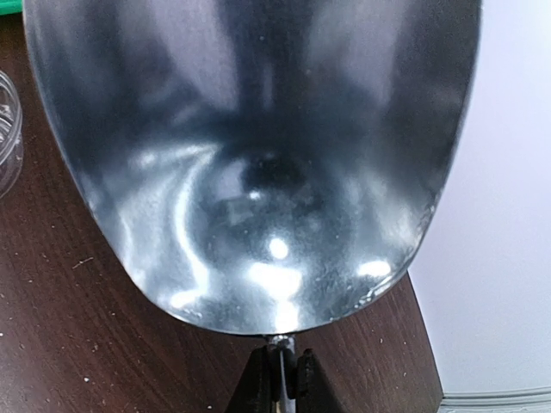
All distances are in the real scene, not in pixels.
Judging from the image, how far is the spot at pixel (471, 230) from the spot at pixel (483, 126)?
I'd say 18.0 centimeters.

Find the distance between the spot at pixel (483, 126) and the camera.
That's 37.7 centimeters.

Find the distance between the spot at pixel (471, 230) and the camera.
Looks like 43.5 centimeters.

